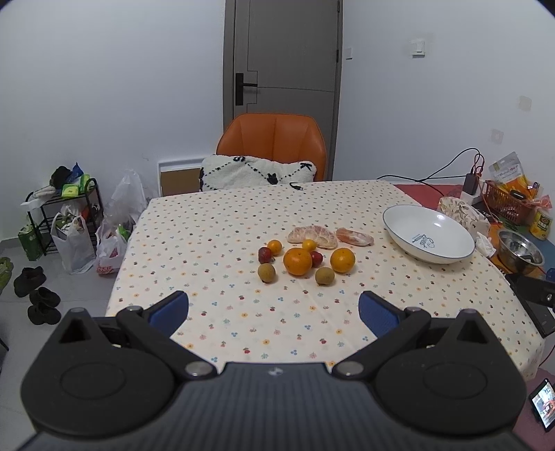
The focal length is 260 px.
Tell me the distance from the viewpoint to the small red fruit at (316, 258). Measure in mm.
It's 395 millimetres away.
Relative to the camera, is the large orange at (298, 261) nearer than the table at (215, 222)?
Yes.
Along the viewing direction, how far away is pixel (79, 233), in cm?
It's 131.3 centimetres away.
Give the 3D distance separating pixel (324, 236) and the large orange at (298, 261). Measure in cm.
Estimated: 10.6 centimetres.
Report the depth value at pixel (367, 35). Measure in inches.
49.3 inches or so.
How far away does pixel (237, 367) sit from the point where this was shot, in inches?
Its depth is about 2.4 inches.
